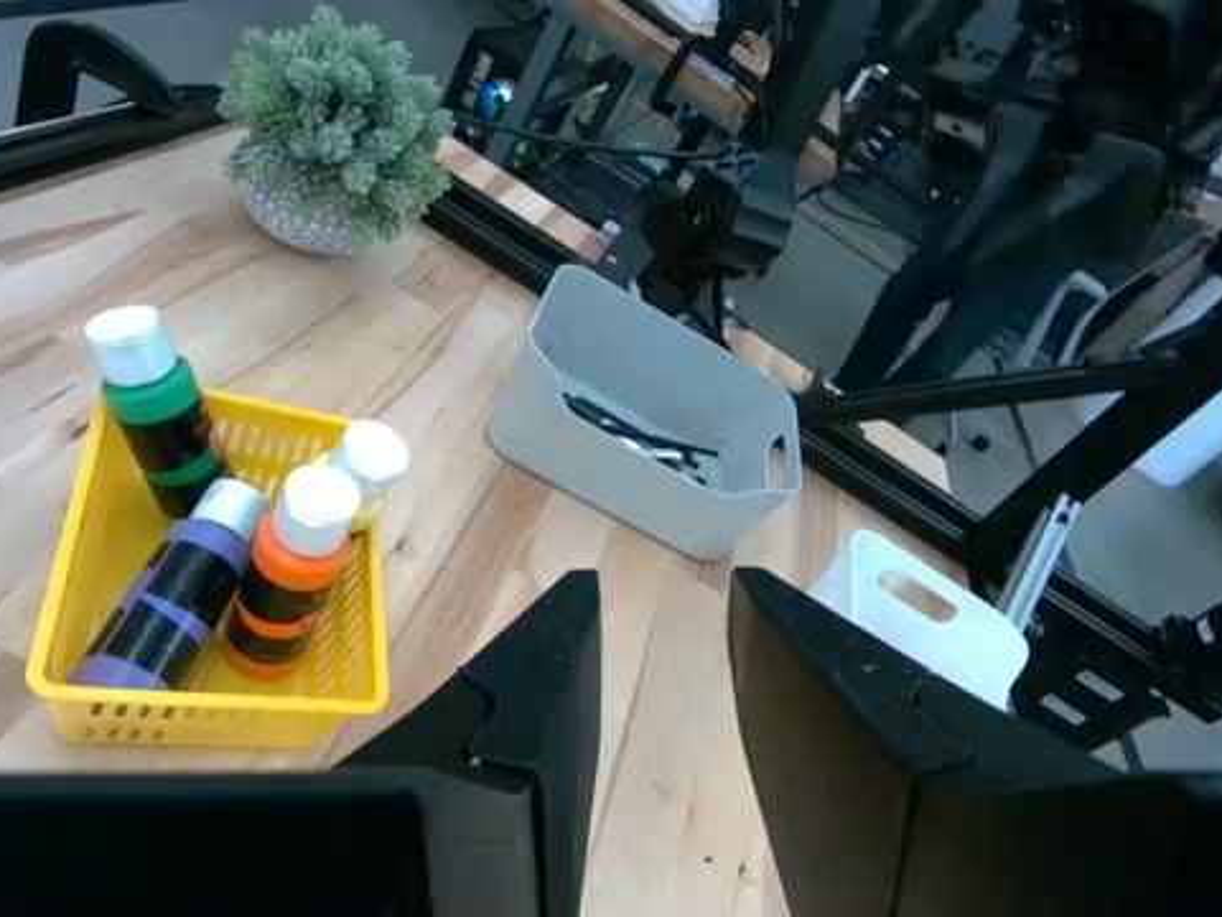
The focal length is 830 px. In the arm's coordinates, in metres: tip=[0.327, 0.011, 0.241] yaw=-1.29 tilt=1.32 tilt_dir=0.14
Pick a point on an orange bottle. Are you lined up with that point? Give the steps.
Orange bottle: at (304, 546)
Spot straight below the gripper: below the image
Gap right in the image: about -0.048 m
Gap up in the image: about 0.142 m
Image right, in the arm's axes = (cos(yaw), sin(yaw)) = (cos(-1.29), sin(-1.29)) = (0.277, -0.961)
Image up, in the arm's axes = (-sin(yaw), cos(yaw)) = (0.961, 0.277)
Move = gap right * image right + gap up * image up = -0.048 * (0.277, -0.961) + 0.142 * (0.961, 0.277) = (0.123, 0.085) m
Target = tip + move = (0.327, 0.011) + (0.123, 0.085) = (0.450, 0.096) m
Length of the move = sqrt(0.123^2 + 0.085^2) = 0.150 m
Lined up (within 0.02 m)? 0.150 >= 0.02, so no
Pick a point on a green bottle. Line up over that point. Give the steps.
Green bottle: at (151, 385)
Spot straight below the gripper: below the image
Gap right in the image: about -0.124 m
Gap up in the image: about 0.198 m
Image right, in the arm's axes = (cos(yaw), sin(yaw)) = (cos(-1.29), sin(-1.29)) = (0.277, -0.961)
Image up, in the arm's axes = (-sin(yaw), cos(yaw)) = (0.961, 0.277)
Move = gap right * image right + gap up * image up = -0.124 * (0.277, -0.961) + 0.198 * (0.961, 0.277) = (0.156, 0.174) m
Target = tip + move = (0.327, 0.011) + (0.156, 0.174) = (0.483, 0.185) m
Length of the move = sqrt(0.156^2 + 0.174^2) = 0.234 m
Lined up before moving (within 0.02 m)? 0.234 >= 0.02, so no
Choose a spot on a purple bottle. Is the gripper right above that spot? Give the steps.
Purple bottle: at (151, 640)
Spot straight below the gripper: below the image
Gap right in the image: about -0.083 m
Gap up in the image: about 0.120 m
Image right, in the arm's axes = (cos(yaw), sin(yaw)) = (cos(-1.29), sin(-1.29)) = (0.277, -0.961)
Image up, in the arm's axes = (-sin(yaw), cos(yaw)) = (0.961, 0.277)
Move = gap right * image right + gap up * image up = -0.083 * (0.277, -0.961) + 0.120 * (0.961, 0.277) = (0.092, 0.113) m
Target = tip + move = (0.327, 0.011) + (0.092, 0.113) = (0.419, 0.124) m
Length of the move = sqrt(0.092^2 + 0.113^2) = 0.146 m
Lined up (within 0.02 m)? 0.146 >= 0.02, so no
